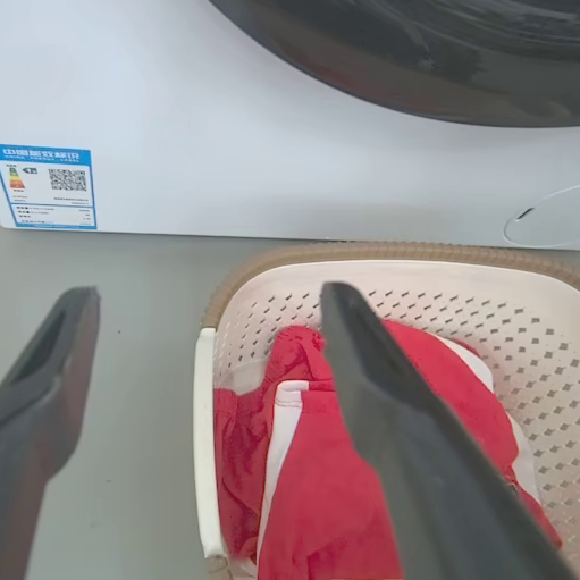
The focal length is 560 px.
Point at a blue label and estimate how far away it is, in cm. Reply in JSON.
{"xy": [43, 184], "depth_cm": 42.9}
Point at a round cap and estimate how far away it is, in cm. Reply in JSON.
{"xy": [576, 212], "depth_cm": 48.7}
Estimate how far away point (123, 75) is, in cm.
33.3
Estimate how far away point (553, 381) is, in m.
0.417
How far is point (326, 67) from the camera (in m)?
0.294
